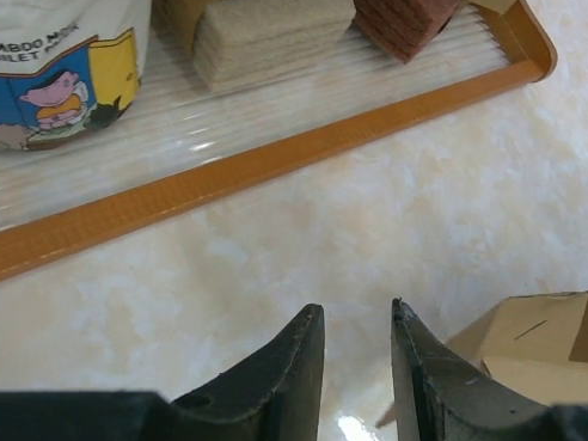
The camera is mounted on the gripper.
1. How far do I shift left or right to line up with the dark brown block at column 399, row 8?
Right: 0.030 m
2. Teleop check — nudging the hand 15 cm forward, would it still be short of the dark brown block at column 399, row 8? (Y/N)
Y
